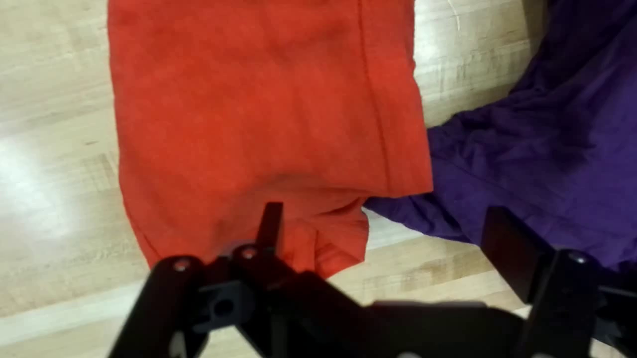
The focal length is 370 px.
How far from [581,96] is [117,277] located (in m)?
0.327

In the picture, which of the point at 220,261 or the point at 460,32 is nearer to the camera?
the point at 220,261

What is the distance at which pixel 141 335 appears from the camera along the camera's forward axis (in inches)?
3.13

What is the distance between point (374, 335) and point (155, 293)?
5.6cm

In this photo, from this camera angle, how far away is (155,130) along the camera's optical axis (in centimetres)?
18.9

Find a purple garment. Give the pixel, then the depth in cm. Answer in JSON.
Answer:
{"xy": [557, 154], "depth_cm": 19.1}

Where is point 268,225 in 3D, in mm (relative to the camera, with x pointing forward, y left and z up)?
(133, 18, -17)

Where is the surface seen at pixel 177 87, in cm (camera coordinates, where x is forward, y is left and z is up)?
(18.7, 7.2, 4.7)

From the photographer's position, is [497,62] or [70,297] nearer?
[497,62]

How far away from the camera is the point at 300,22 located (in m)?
0.178

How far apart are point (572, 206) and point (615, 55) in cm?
7.6

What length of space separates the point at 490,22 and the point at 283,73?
14.5 cm

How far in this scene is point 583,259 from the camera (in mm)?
114

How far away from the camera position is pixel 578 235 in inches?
8.04

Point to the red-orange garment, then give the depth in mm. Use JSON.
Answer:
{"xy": [268, 100], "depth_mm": 187}

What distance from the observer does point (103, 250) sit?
0.898 ft

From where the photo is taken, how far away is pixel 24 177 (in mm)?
246

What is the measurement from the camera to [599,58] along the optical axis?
18.1 centimetres

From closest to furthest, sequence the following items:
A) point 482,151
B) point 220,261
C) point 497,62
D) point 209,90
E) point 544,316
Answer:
point 544,316, point 220,261, point 209,90, point 482,151, point 497,62
